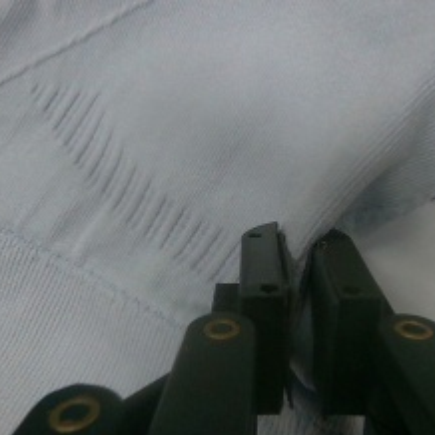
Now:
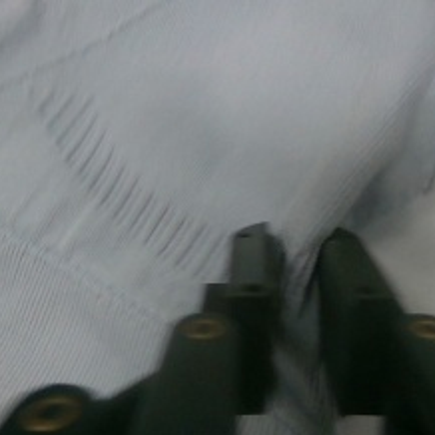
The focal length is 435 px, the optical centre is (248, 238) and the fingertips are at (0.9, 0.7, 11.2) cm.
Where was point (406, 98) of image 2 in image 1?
[419, 103]
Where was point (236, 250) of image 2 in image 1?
[246, 250]
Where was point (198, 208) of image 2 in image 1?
[210, 210]
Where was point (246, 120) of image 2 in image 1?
[258, 118]
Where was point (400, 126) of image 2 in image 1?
[410, 130]
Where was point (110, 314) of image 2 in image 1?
[124, 318]
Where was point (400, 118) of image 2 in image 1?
[410, 123]
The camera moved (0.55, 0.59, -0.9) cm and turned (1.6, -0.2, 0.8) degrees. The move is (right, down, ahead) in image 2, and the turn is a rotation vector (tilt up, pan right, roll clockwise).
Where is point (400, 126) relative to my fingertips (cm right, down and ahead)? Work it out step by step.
Match in image 1: (410, 130)
Lens distortion: small
Corrected for the turn = (410, 130) rotated by (-1.6, 0.2, -0.8) degrees = (409, 140)
Parallax in y = 140 − 126 = 14 px
Pixels from centre = 140 − 238 = -98 px
Depth = (focal length × move down − pixels from centre × move ahead) / parallax = (435 × 0.59 − (-98) × (-0.9)) / 14 = (256.65 − 88.2) / 14 = 168.45 / 14 = 12.0 cm
Right of the camera = (x − centre x) × depth / focal length = (400 − 248) × 12.0 / 435 = 4.2 cm
Down from the camera = (y − centre y) × depth / focal length = (126 − 238) × 12.0 / 435 = -3.1 cm
From the fingertips = (right, down, depth) − fingertips = (4.2, -3.1, 12.0) − (0.9, 0.7, 11.2) = (3.3, -3.8, 0.8) cm
Would the fingertips close on that exact spot? no
